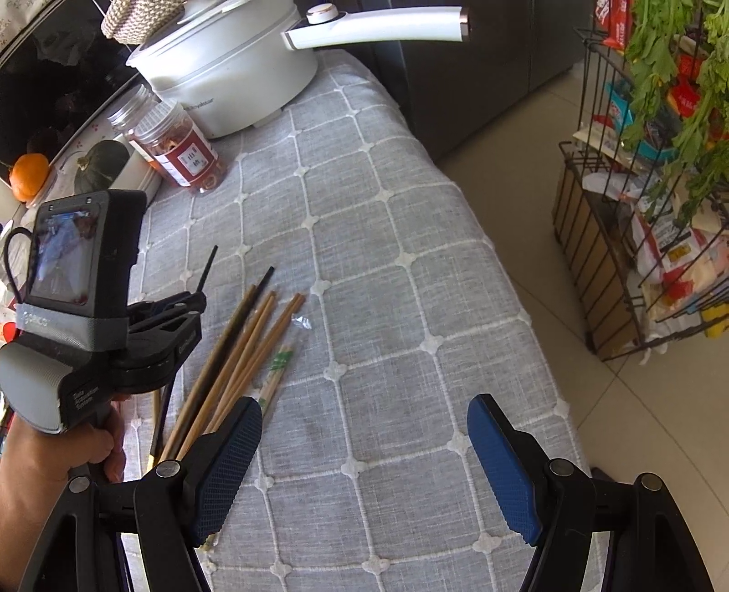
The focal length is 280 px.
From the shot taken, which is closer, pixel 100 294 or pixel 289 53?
pixel 100 294

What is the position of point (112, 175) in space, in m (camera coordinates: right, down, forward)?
(-0.335, -0.173, 0.324)

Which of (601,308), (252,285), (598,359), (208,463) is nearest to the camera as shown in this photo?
(208,463)

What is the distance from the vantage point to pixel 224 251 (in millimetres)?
314

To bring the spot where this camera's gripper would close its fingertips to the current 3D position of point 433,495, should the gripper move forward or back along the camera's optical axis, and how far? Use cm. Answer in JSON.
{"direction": "forward", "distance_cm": 5.6}

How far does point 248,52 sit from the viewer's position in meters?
0.283

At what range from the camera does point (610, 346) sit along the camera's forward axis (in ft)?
1.243

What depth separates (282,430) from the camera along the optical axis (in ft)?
0.754

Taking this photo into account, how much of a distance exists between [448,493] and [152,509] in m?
0.181

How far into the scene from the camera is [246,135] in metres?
0.382

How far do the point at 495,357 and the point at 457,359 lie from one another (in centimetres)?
2.7

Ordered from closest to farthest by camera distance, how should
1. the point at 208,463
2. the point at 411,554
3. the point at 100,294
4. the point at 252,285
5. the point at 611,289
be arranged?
the point at 208,463
the point at 100,294
the point at 411,554
the point at 252,285
the point at 611,289

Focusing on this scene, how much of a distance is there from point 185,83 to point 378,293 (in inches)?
13.15

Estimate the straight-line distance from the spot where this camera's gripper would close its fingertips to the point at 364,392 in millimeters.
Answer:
100

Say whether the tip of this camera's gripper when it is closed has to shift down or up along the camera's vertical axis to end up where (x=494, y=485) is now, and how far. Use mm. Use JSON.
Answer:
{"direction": "down", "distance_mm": 17}

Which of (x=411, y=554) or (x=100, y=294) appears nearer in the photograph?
(x=100, y=294)

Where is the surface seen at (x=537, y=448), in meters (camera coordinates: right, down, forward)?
(0.048, 0.040, 0.079)

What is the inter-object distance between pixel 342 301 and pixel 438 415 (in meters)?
0.113

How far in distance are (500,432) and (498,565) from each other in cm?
15.1

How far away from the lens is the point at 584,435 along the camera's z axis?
1.416 ft

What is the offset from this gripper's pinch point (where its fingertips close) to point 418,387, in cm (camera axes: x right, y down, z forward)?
(3.5, 1.8, 8.9)

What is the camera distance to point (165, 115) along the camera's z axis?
10.02 inches

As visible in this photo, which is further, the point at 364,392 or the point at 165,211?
the point at 165,211

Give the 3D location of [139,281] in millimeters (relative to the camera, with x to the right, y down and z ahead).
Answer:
(-270, -29, 333)

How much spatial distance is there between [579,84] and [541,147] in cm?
44.8

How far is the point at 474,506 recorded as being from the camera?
0.572 ft

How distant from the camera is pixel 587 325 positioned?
487 millimetres
